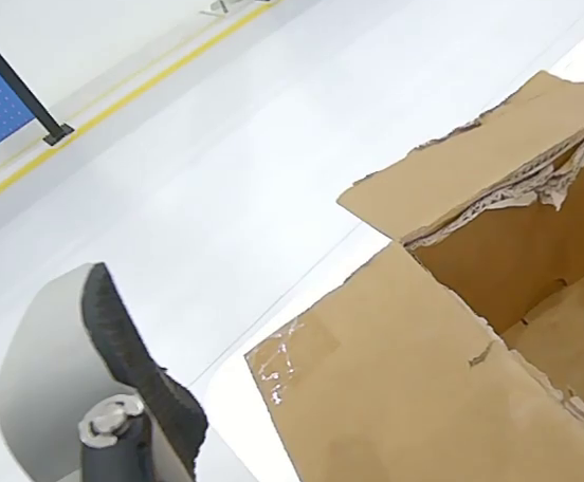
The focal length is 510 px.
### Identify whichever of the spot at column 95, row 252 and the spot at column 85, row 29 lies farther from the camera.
The spot at column 85, row 29

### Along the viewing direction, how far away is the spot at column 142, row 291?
Approximately 1.66 m

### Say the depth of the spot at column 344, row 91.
Approximately 2.02 m

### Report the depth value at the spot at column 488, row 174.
Approximately 0.32 m

